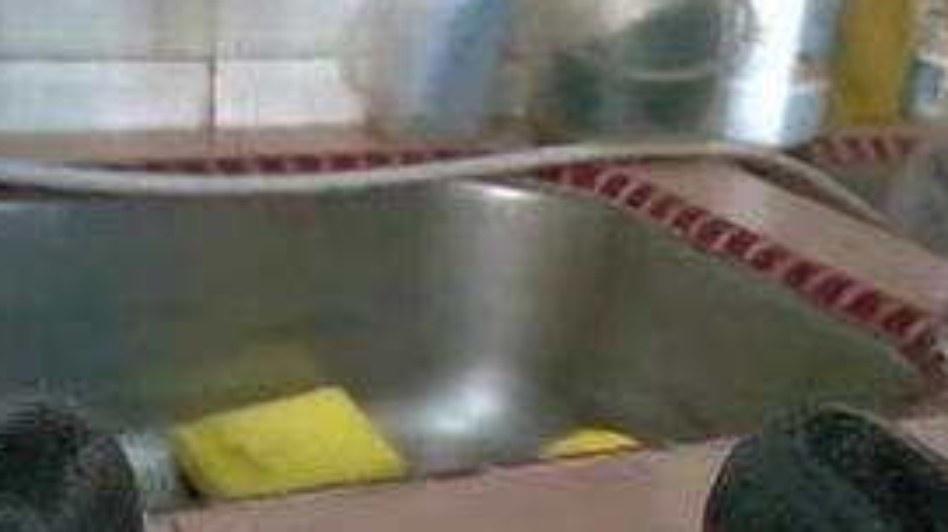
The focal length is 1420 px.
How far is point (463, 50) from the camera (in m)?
0.710
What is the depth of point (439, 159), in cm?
70.9
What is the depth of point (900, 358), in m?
0.518
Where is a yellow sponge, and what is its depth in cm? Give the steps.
Pixel: (309, 439)
Edge pixels: (177, 456), (378, 431)
Span in the image = sqrt((378 - 177)^2 + (456 - 431)^2) = 203 px
Physical span ≈ 9.9 cm
Distance from the camera = focal length * physical span / span in the image = 1420 * 9.9 / 203 = 69.3 cm
